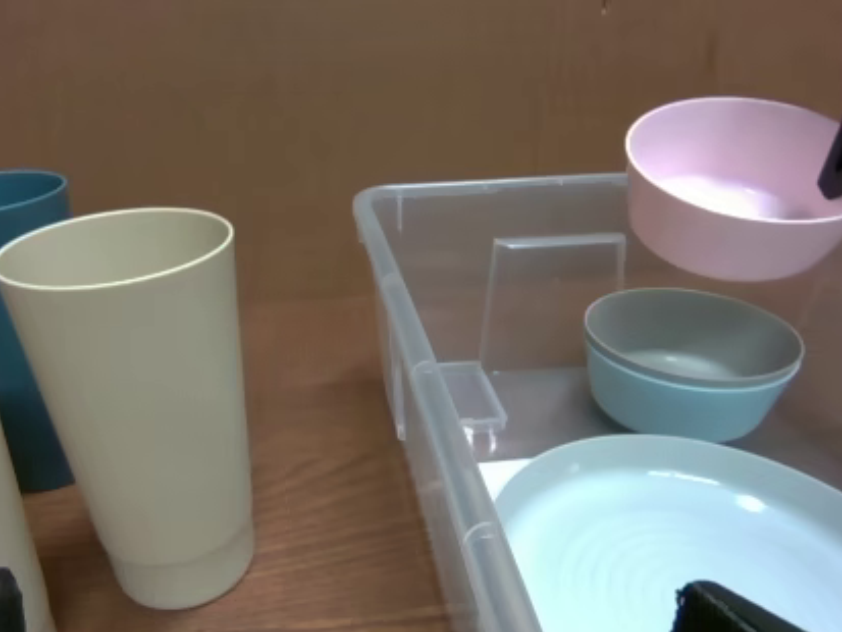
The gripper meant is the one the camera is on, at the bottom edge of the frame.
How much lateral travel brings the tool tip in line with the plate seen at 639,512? right by 14.0 centimetres
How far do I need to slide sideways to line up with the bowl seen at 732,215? right by 18.0 centimetres
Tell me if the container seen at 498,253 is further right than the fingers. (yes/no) yes
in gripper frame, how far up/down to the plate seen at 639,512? down by 13.4 centimetres
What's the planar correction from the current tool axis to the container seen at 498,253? right by 9.7 centimetres, then down by 5.4 centimetres
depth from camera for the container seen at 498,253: about 44.5 centimetres
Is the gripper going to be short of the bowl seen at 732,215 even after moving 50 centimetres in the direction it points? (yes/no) no
